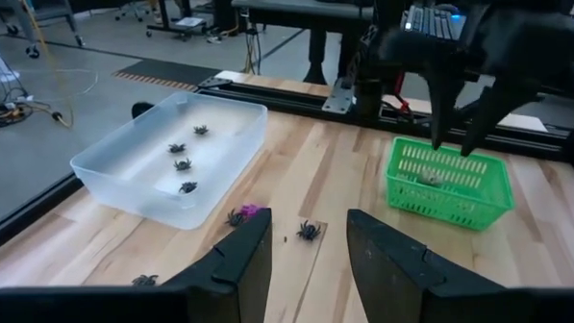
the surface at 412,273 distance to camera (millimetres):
64
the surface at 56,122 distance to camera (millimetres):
2289
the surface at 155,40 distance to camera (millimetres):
3957
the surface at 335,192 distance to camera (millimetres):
456
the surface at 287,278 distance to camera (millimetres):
339
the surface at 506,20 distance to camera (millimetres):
250
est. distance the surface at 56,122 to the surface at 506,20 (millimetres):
2795
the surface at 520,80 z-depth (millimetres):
262
